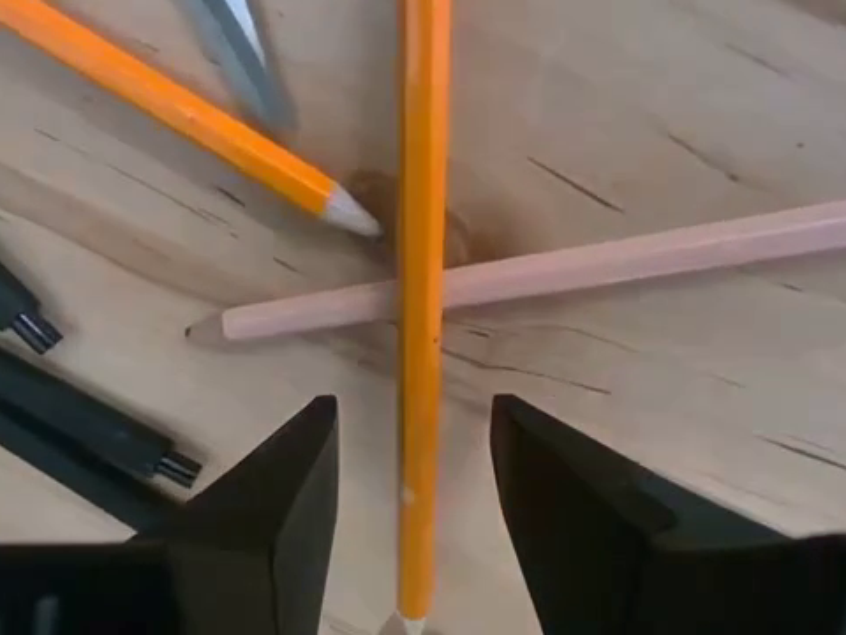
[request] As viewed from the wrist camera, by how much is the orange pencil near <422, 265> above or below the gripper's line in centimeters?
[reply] 3.1 cm up.
